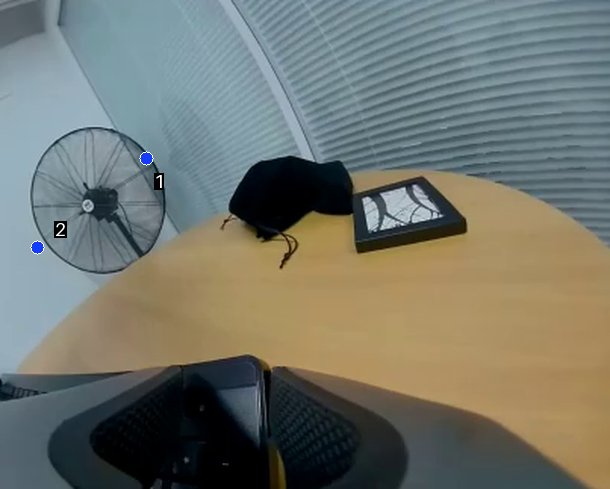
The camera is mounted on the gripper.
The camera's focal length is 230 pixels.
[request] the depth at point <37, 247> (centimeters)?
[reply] 72.9
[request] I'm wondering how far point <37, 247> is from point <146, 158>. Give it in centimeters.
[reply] 88.2
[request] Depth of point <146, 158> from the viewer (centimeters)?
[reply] 90.3
